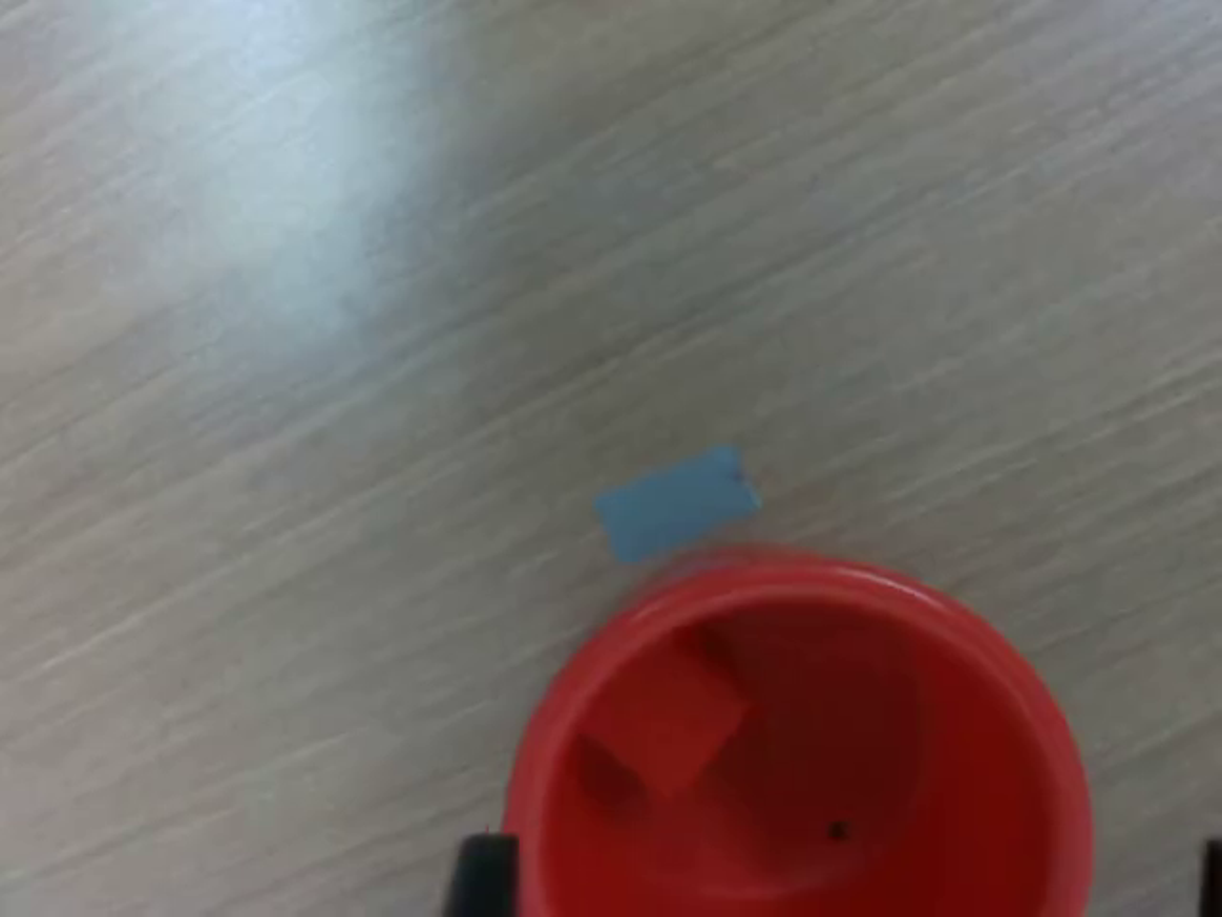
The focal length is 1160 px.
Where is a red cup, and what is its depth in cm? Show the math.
Position in the image: (1022, 669)
Edges: (526, 732), (1070, 732)
Apparent span = 1070 - 526 = 544 px
True span ~ 8.7 cm
Depth = focal length * true span / apparent span = 1160 * 8.7 / 544 = 18.6 cm
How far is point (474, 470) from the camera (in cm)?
26.0
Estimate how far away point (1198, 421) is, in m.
0.26
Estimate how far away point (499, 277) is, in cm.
25.6
